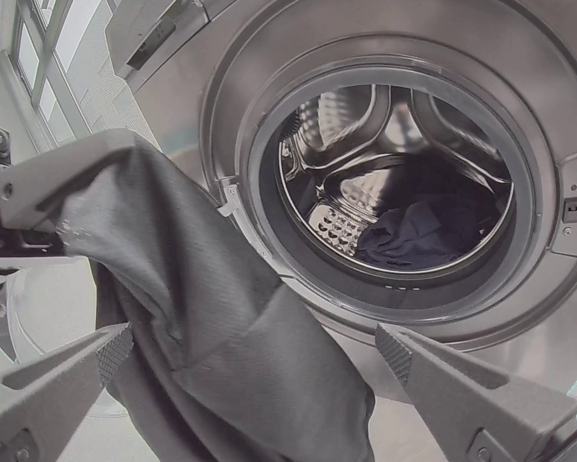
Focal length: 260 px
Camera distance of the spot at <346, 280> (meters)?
The depth is 0.404 meters.

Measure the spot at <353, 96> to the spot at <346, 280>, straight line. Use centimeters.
Just about 33.4 centimeters.

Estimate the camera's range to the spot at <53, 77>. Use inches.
I'd estimate 62.9 inches.

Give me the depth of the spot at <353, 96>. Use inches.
18.1 inches.

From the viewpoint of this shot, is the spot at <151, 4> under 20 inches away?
Yes

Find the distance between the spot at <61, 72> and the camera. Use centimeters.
Somewhere near 162.8 centimeters.

